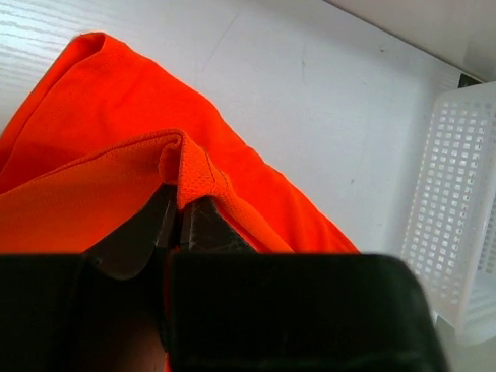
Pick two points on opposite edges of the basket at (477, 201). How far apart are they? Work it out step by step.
Actual span ≈ 32.2 cm
Edge pixels: (466, 87), (466, 345)
Apparent span = 345 − 87 = 258 px
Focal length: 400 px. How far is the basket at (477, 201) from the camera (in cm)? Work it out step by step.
Depth = focal length × actual span / apparent span = 400 × 32.2 / 258 = 49.9 cm
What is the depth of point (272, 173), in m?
0.39
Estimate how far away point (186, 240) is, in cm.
8.8
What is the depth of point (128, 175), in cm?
19.3
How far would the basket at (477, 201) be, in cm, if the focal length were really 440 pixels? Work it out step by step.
Depth = focal length × actual span / apparent span = 440 × 32.2 / 258 = 54.9 cm
